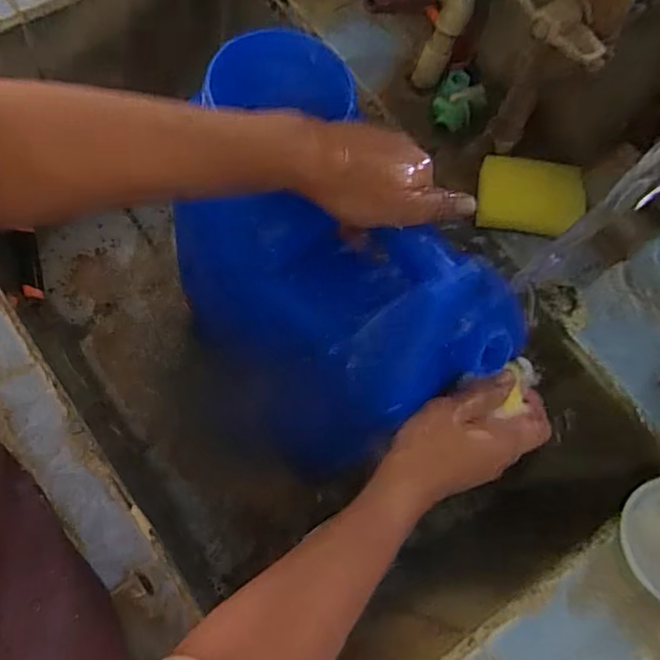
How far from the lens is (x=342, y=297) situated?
0.439 meters

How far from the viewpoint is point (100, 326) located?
740 mm

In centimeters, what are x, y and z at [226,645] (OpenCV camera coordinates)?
(-6.1, 18.3, 29.0)

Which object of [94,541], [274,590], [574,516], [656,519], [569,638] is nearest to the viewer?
[274,590]

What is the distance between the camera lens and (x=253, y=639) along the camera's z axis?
0.952ft

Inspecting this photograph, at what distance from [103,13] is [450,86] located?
1.334ft

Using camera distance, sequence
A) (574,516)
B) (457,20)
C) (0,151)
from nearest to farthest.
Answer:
(0,151) < (457,20) < (574,516)

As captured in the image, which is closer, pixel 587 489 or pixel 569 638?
pixel 569 638

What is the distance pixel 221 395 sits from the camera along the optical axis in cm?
74.8

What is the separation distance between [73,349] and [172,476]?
0.755 feet

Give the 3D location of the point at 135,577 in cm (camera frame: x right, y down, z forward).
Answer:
(-15.6, 19.9, 39.3)

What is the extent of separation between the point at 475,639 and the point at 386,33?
0.616 meters

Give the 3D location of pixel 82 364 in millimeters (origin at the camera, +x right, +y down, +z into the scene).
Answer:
(-355, 51, 715)

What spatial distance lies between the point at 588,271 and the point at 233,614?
475 millimetres

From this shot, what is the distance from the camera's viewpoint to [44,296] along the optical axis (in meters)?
0.732

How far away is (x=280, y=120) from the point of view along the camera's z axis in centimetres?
35.5

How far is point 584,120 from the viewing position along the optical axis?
61.3 cm

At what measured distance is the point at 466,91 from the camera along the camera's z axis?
62.6cm

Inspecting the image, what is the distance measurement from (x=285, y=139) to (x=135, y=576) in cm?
33.9

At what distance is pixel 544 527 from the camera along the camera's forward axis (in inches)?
25.42

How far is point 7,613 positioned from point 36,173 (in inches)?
8.53

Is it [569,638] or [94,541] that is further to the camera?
[569,638]

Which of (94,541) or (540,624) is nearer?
(94,541)
